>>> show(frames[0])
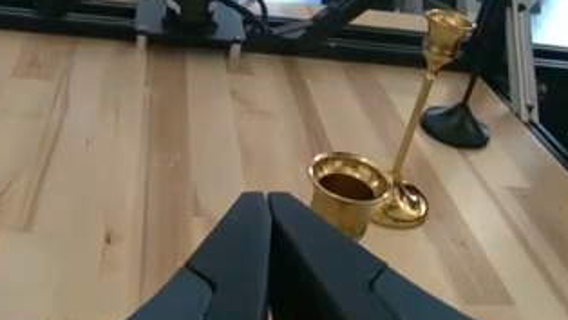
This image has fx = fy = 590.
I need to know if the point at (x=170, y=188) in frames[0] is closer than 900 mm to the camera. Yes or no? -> yes
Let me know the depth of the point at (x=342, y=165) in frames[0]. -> Looks like 247 mm.
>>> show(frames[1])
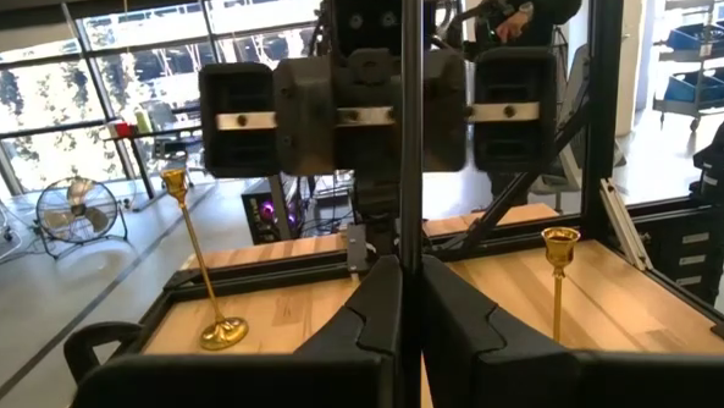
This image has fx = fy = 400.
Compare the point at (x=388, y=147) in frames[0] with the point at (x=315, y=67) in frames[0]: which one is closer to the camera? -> Going with the point at (x=388, y=147) in frames[0].
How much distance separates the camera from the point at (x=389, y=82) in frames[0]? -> Around 722 mm.
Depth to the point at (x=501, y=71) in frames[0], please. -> Somewhere near 754 mm.
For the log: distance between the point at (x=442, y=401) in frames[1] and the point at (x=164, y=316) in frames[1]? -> About 690 mm.
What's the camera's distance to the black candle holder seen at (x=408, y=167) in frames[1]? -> 101 mm, roughly.
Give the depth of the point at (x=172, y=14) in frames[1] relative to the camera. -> Its depth is about 4011 mm.
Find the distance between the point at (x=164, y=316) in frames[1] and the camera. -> Close to 657 mm.
